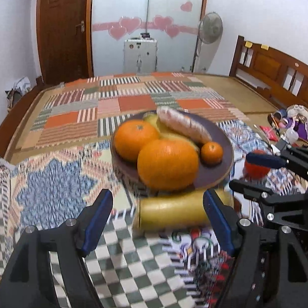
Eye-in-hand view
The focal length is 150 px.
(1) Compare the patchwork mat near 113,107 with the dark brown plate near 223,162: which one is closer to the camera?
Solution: dark brown plate
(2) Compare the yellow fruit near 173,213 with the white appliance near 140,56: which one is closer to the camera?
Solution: yellow fruit
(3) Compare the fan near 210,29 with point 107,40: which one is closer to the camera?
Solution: fan near 210,29
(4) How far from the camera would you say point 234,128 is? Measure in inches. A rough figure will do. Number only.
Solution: 13
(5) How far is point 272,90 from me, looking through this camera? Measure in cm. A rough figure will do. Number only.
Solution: 99
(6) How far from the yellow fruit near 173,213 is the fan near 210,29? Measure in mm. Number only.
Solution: 1887
